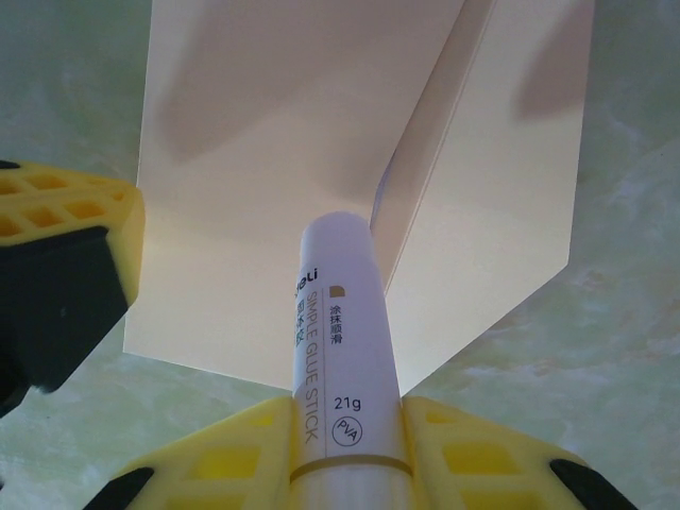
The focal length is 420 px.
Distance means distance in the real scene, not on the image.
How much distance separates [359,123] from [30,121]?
4.95 inches

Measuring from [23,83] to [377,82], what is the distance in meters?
0.130

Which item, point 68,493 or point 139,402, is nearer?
point 139,402

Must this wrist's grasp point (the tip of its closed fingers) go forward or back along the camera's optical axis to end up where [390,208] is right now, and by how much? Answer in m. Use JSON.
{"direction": "forward", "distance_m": 0.074}

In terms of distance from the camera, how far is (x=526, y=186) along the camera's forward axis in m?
0.163

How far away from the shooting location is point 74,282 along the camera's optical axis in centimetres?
11.4

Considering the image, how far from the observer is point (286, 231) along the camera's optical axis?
0.170 m

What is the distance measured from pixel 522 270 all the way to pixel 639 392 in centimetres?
9.8

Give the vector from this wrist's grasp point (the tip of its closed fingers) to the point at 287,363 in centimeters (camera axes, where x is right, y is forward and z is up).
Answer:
(-2.8, 10.5, -1.5)

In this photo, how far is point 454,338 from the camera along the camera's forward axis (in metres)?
0.192

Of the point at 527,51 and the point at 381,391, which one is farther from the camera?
the point at 527,51

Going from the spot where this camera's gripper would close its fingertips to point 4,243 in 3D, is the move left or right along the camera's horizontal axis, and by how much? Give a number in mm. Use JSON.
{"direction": "left", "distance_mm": 84}

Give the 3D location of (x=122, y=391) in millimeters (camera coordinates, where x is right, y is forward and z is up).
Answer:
(-113, 210, -70)

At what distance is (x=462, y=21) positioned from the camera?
140mm

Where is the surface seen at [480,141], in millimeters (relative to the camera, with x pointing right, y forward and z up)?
(52, 156, 43)

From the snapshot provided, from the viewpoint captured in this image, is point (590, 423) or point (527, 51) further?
point (590, 423)

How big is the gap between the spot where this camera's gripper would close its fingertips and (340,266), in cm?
3.8

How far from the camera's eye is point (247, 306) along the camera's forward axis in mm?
185

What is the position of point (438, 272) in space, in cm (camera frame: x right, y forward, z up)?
(4.1, 17.8, -0.7)

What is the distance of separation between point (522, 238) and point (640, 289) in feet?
0.200

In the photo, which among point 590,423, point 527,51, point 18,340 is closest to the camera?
point 18,340

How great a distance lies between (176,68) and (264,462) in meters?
0.137

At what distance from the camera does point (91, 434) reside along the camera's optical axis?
8.80 inches

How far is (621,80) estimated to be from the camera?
146 mm

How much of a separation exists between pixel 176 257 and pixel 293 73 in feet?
0.294

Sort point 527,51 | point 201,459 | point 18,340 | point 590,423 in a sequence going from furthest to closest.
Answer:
1. point 590,423
2. point 527,51
3. point 18,340
4. point 201,459

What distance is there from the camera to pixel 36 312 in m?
0.108
